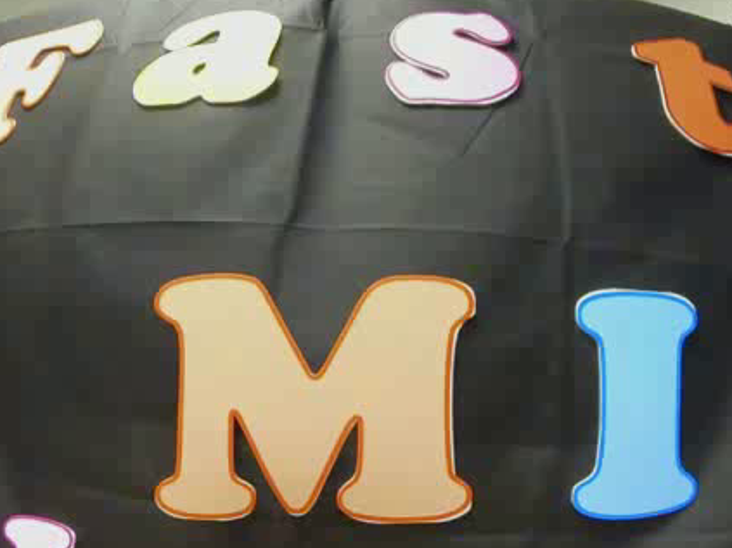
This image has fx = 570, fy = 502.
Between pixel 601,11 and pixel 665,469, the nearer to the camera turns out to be pixel 665,469.
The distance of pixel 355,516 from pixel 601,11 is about 1.053 meters.
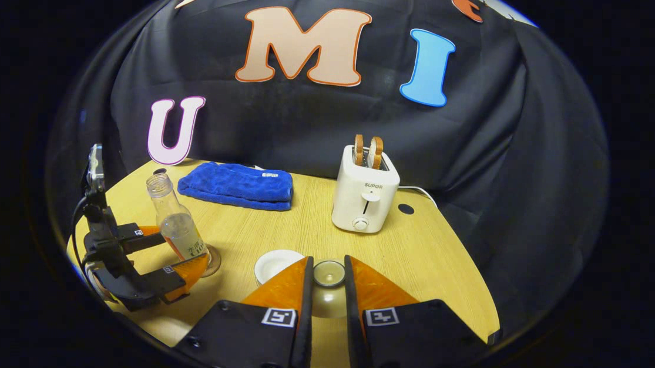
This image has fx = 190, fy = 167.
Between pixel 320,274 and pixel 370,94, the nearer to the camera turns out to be pixel 320,274.
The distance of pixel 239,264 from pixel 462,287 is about 0.475 meters.
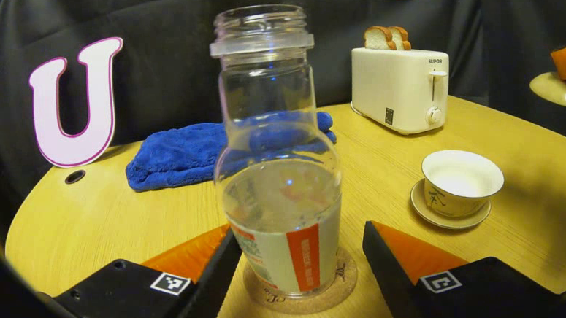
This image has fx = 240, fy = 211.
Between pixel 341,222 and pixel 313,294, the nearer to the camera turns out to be pixel 313,294.
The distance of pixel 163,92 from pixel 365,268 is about 0.470 meters.
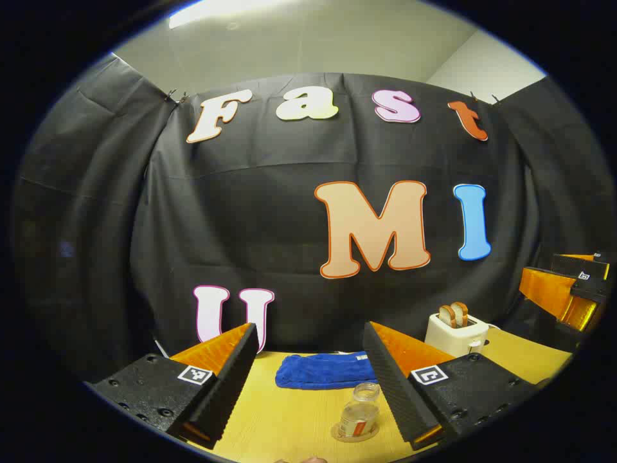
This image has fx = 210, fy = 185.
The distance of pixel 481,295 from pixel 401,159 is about 0.597 meters.
